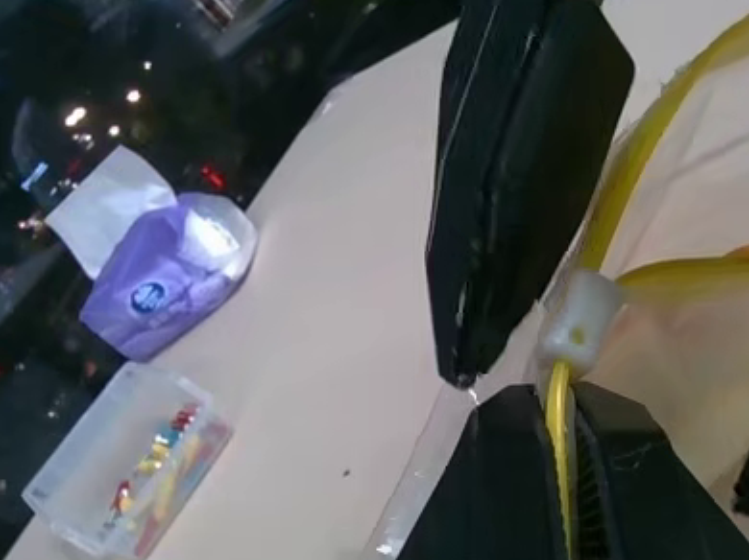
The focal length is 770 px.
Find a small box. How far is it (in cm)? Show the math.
Pixel: (112, 488)
Endpoints: (70, 542), (193, 385)
Span in the image = √((193 - 70)² + (542 - 385)²) = 199 px
Real span ≈ 11.1 cm
Depth = focal length × real span / span in the image = 770 × 11.1 / 199 = 42.9 cm
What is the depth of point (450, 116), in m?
0.097
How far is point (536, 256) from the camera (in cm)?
10.1
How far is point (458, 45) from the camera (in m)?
0.098
